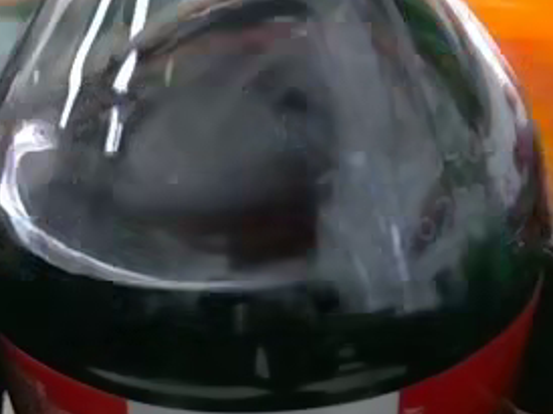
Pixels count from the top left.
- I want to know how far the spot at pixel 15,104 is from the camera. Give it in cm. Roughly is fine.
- 7 centimetres
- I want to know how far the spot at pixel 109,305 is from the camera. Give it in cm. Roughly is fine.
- 6 centimetres
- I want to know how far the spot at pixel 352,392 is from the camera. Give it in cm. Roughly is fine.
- 6 centimetres
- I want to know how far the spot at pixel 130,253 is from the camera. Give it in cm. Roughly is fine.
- 6 centimetres
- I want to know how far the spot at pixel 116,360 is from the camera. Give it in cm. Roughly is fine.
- 6 centimetres
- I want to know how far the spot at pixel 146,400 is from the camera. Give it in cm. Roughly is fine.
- 6 centimetres
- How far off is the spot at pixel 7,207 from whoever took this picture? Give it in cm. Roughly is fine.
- 7 centimetres
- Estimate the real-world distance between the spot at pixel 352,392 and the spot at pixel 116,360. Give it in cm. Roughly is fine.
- 2 centimetres
